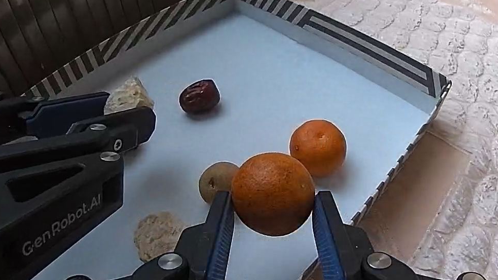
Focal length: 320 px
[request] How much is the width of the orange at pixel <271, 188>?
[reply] 3.0 cm
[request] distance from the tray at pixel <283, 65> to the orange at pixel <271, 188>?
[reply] 15.6 cm
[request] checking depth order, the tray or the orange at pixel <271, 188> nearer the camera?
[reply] the orange
